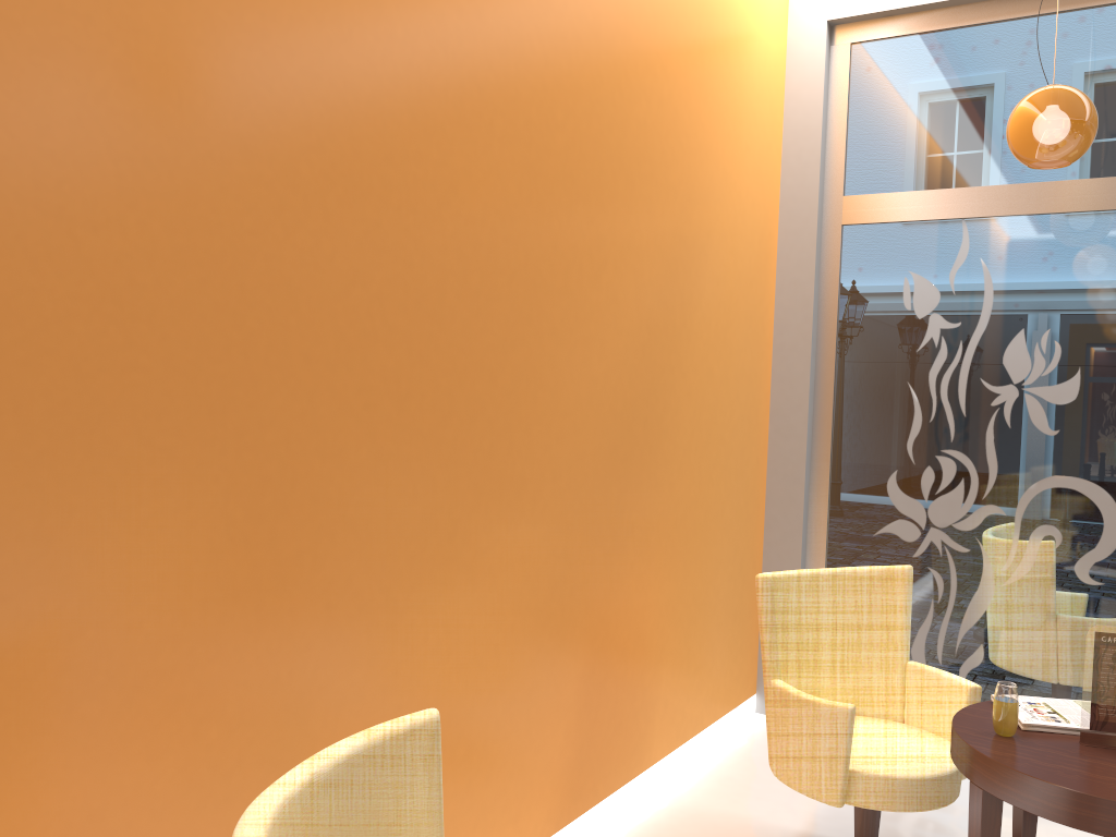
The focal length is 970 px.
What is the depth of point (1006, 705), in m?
2.712
